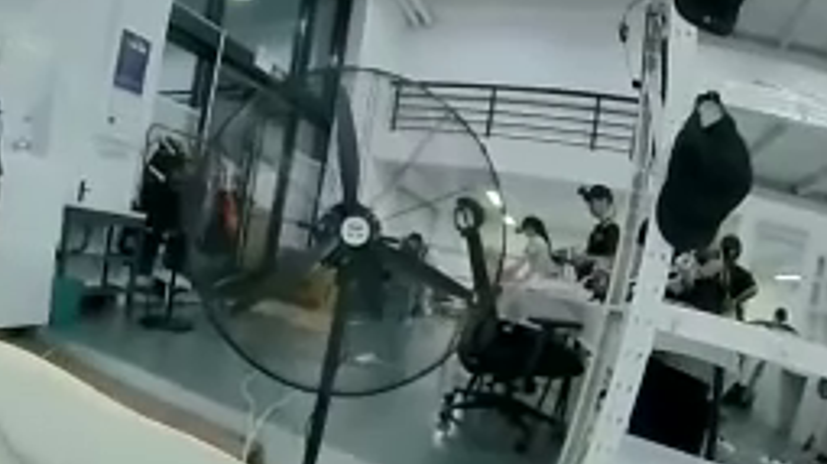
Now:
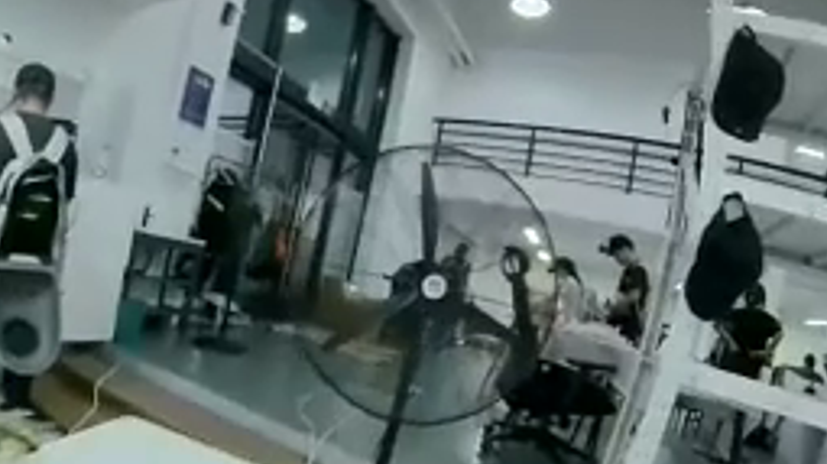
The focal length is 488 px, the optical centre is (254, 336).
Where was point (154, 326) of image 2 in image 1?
[96, 307]
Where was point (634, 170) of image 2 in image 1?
[598, 126]
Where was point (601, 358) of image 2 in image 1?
[566, 315]
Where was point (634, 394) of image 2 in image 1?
[601, 350]
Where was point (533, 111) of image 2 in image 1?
[494, 70]
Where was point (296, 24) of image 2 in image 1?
out of view
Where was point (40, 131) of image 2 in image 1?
out of view
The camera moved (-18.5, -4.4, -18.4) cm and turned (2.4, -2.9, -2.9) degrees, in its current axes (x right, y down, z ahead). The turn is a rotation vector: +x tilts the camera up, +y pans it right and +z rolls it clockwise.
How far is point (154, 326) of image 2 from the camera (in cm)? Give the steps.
Match in image 1: (96, 307)
Lens distortion: small
With the camera's turn undone = (96, 307) rotated by (-2.4, 2.9, 2.9) degrees = (124, 321)
Shift in x = 124 - 154 = -30 px
Pixels from centre = 124 - 254 = -130 px
Depth = (focal length * move right - pixels from centre * move ahead) / shift = (488 * (-18.5) - (-130) * (-18.4)) / (-30) = (-9028 - 2392) / (-30) = -11420 / (-30) = 380.7 cm
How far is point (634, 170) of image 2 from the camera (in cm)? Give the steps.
Match in image 1: (598, 126)
Lens distortion: too large to triangulate
Depth by eye ~ 520.6 cm
